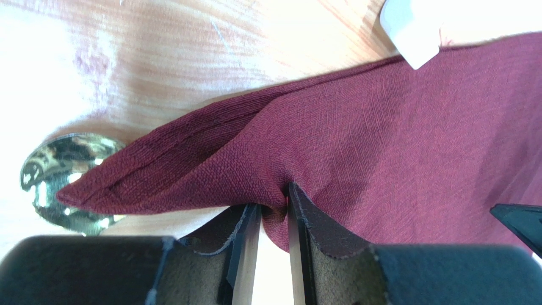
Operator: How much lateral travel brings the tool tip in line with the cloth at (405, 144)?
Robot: For the cloth at (405, 144): 3.7 inches to the right.
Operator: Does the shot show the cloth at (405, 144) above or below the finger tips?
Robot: In the shot, the cloth at (405, 144) is above the finger tips.
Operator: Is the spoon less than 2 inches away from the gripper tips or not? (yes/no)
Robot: no
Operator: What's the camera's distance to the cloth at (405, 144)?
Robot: Close to 7.7 inches.
